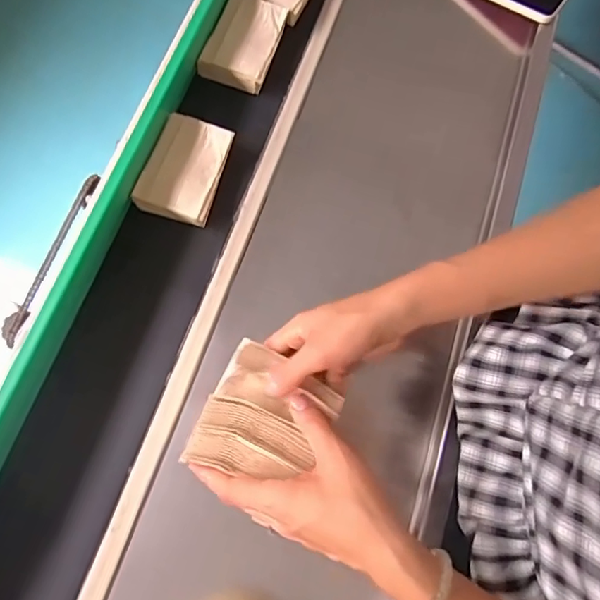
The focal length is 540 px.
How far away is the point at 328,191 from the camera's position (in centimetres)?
98.3

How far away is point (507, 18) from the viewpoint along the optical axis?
65.7 cm

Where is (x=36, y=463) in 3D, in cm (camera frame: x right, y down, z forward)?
(-25.0, 15.3, 51.7)

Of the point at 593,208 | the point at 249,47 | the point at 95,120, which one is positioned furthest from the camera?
the point at 95,120

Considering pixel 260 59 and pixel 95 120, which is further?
pixel 95 120

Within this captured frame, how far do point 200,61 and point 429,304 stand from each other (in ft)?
1.214

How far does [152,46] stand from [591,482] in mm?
1827

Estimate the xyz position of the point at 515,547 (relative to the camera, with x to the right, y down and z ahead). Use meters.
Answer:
(0.150, 0.171, 0.402)

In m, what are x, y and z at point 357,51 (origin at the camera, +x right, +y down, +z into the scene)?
(0.088, -0.387, 0.804)

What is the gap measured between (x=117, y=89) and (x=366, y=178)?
1.136m

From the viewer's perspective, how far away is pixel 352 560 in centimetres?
38.1

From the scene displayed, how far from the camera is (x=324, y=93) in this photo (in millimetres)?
859

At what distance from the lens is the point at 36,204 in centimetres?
166.8

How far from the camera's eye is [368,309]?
16.59 inches

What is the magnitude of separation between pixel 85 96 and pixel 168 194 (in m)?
1.342

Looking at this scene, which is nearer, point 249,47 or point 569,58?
point 249,47

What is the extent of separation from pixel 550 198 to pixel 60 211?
61.49 inches

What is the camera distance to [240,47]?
57.3 cm

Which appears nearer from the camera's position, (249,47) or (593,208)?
(593,208)

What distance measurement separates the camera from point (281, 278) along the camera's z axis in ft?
3.435

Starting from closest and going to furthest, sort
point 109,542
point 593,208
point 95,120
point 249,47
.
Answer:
point 593,208 → point 109,542 → point 249,47 → point 95,120

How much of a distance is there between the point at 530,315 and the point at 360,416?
438mm

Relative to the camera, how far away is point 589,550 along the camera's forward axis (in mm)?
277
